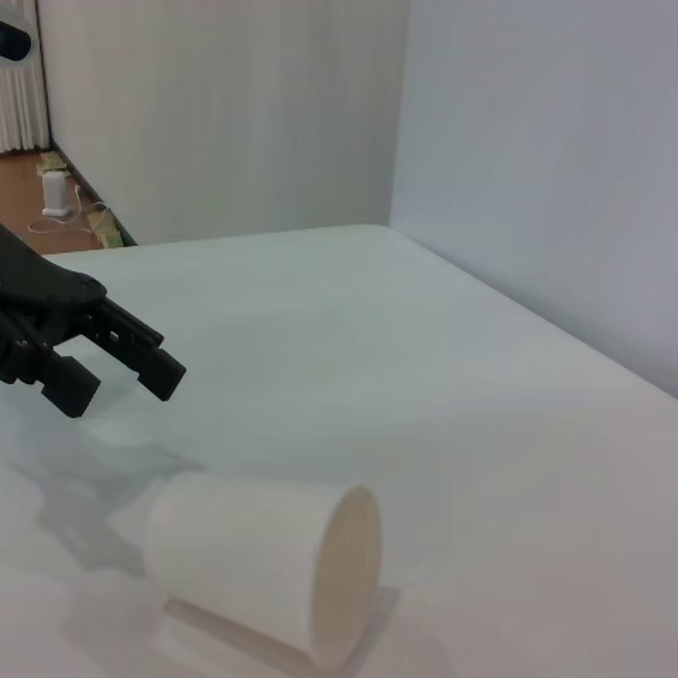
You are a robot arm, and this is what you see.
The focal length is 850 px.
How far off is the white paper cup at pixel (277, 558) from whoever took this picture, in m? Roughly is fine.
About 0.31 m.
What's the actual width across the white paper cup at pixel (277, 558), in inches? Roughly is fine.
The white paper cup at pixel (277, 558): about 2 in.
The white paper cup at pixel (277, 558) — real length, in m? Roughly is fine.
Around 0.09 m long.
